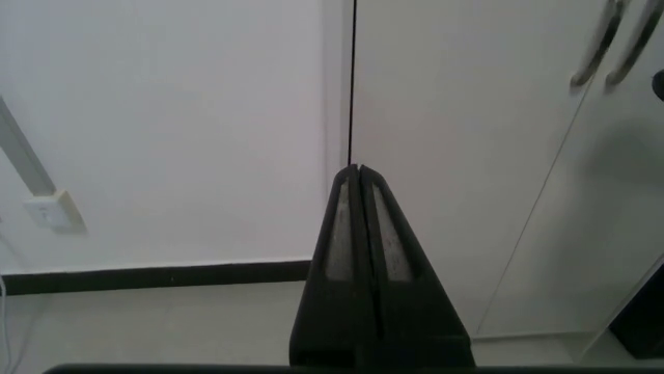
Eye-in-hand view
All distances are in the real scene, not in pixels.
1. The spot at pixel x=88, y=140 is how far from the spot at pixel x=170, y=210? Reply in plain English.
The distance is about 7.1 inches.
2. Based on this photo, what's the distance between the spot at pixel x=230, y=167 and the spot at pixel x=133, y=163? Reply in plain English.
Roughly 6.7 inches in a straight line.
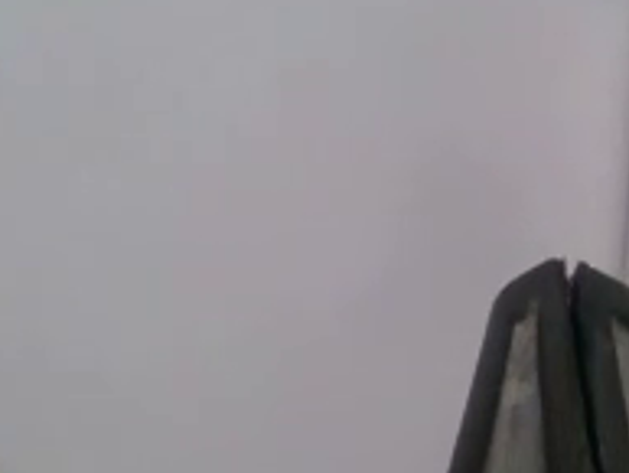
3. The spot at pixel x=585, y=96 is how far from the spot at pixel x=402, y=112? Reply in plain English.
The distance is about 4.7 inches.
4. Based on this photo, what's the distance between the spot at pixel x=392, y=60 and the spot at pixel x=565, y=70? Reply in plain English.
Roughly 4.4 inches in a straight line.
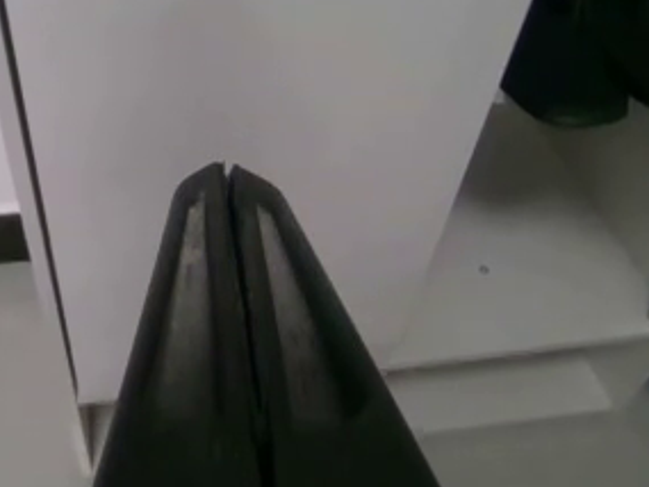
5. The spot at pixel x=7, y=331 is how far from the spot at pixel x=140, y=176? Reply in plain English.
The distance is about 14.2 inches.
6. Based on this photo, what's the distance between the spot at pixel x=53, y=226 and the spot at pixel x=436, y=87? Reply in plain English.
Roughly 7.7 inches in a straight line.
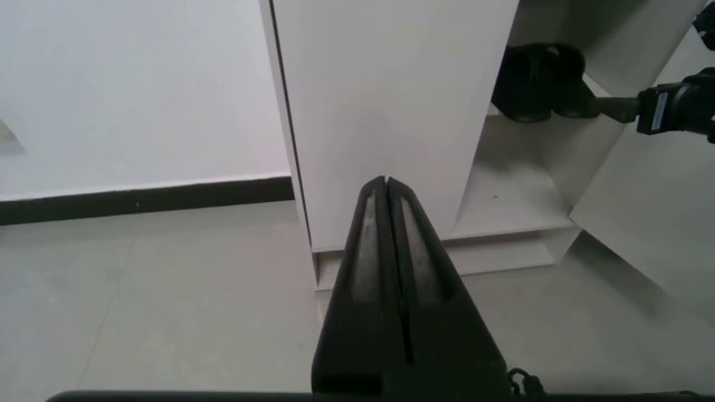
7. The spot at pixel x=58, y=303 is how far from the spot at pixel x=27, y=82? Reply in plain English.
The distance is about 14.7 inches.
8. Based on this photo, what's the distance between the spot at pixel x=286, y=162 and the spot at pixel x=83, y=49? Reply in plain English.
Roughly 14.0 inches in a straight line.
